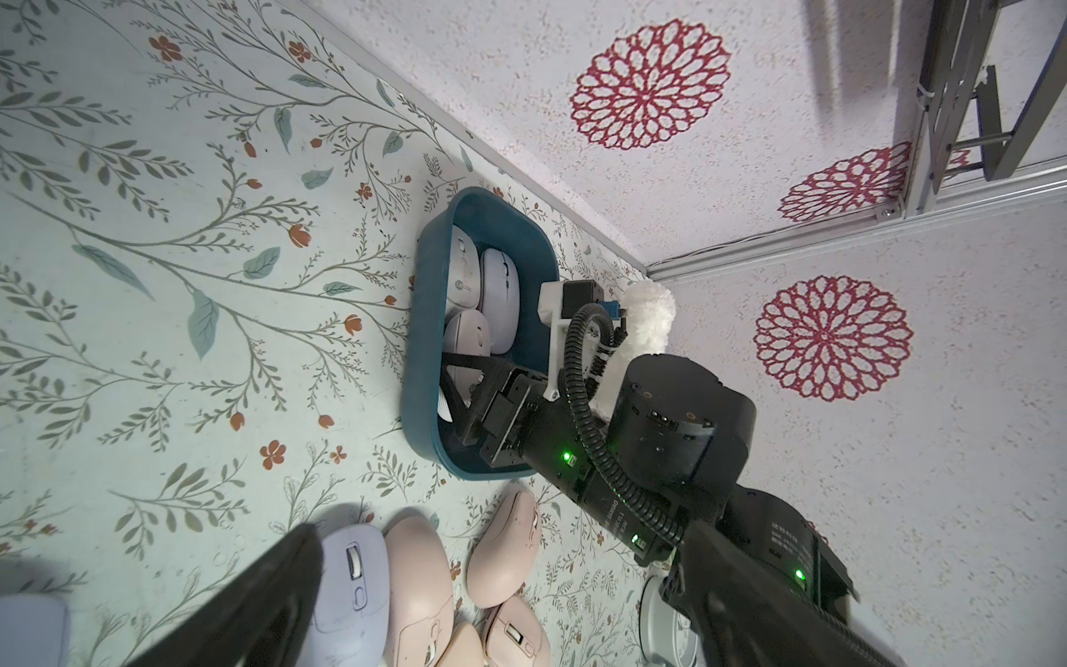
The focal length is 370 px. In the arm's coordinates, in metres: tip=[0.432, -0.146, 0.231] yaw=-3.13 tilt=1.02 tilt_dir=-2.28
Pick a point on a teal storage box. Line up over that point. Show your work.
Teal storage box: at (498, 228)
Going straight down, the gripper lands at: (258, 469)
Error right in the picture ≈ 0.191 m
Error up in the picture ≈ 0.221 m
Picture right, in the arm's axes = (cos(yaw), sin(yaw)) = (cos(-3.13), sin(-3.13)) = (-1.000, -0.012)
Picture up, in the arm's axes = (-sin(yaw), cos(yaw)) = (0.012, -1.000)
Move = error right × picture right + error up × picture up = 0.191 × (-1.000, -0.012) + 0.221 × (0.012, -1.000) = (-0.188, -0.223) m
Goal = tip + move = (0.432, -0.146) + (-0.188, -0.223) = (0.244, -0.369) m
Distance to move = √((-0.188)² + (-0.223)²) = 0.292 m
Already lined up (within 0.02 m)? 0.292 ≥ 0.02, so no
